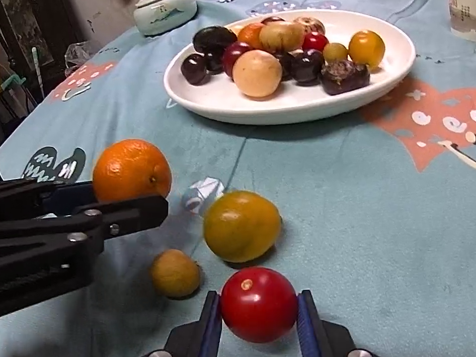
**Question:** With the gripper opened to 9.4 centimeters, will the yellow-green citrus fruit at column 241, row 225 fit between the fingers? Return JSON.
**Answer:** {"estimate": true}

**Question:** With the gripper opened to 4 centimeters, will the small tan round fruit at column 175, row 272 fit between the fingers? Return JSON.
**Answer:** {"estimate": true}

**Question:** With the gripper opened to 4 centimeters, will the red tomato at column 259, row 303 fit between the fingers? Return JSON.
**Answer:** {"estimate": true}

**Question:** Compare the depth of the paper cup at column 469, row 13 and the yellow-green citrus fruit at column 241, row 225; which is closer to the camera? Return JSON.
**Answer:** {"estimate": "yellow-green citrus fruit"}

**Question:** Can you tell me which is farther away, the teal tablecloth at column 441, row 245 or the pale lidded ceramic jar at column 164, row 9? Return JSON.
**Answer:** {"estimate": "pale lidded ceramic jar"}

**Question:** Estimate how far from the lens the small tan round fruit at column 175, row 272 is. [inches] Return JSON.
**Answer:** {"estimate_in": 6.4}

